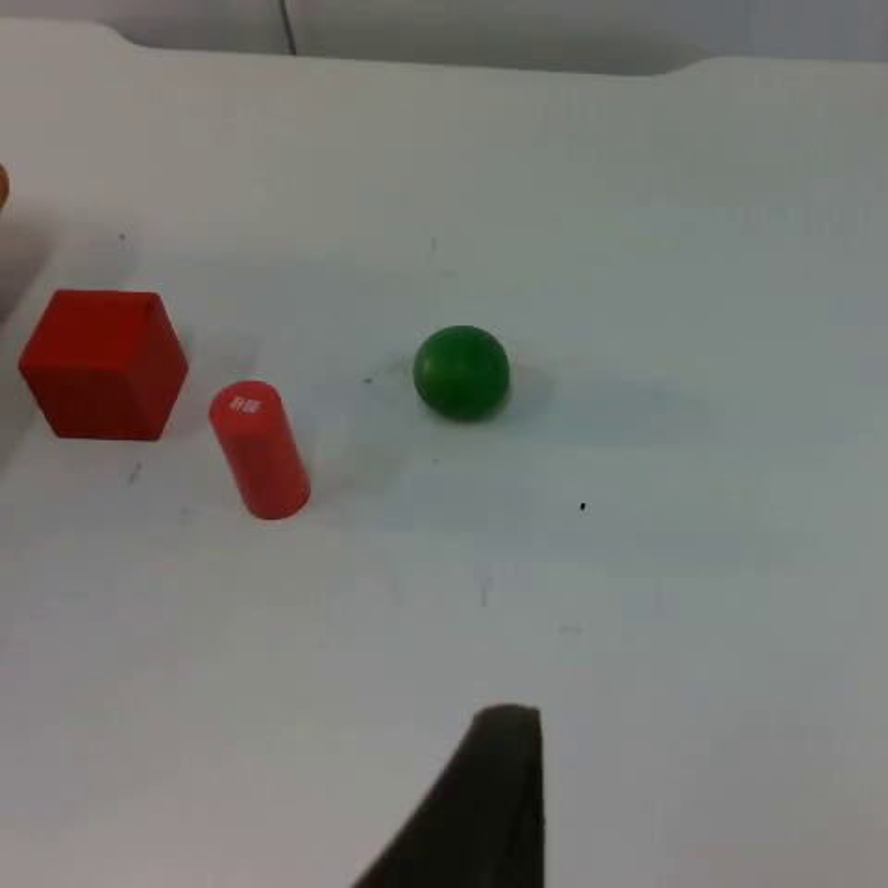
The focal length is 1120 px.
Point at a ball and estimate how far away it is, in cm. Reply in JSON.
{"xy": [463, 365], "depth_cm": 51.2}
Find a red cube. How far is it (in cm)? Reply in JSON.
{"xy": [104, 365], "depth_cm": 49.4}
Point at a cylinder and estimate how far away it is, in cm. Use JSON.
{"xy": [248, 417], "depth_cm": 45.7}
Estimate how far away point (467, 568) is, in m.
0.480
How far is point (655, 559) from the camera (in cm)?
48.1
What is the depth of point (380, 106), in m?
0.712
